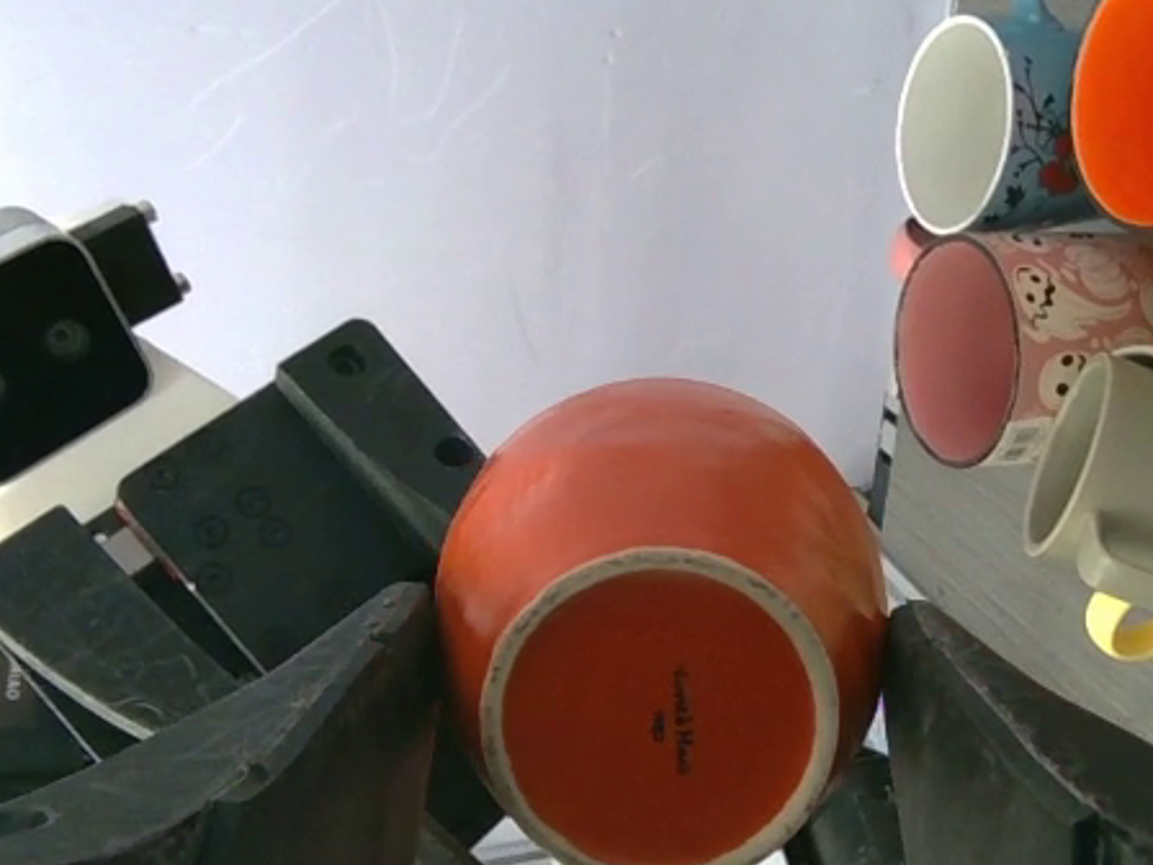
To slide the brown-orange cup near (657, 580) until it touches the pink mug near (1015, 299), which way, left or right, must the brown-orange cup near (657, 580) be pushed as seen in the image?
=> right
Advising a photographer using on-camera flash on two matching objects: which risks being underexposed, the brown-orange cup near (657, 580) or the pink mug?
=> the pink mug
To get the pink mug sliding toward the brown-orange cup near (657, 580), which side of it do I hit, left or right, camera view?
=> right
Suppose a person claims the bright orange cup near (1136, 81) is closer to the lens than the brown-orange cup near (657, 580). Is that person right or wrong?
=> wrong
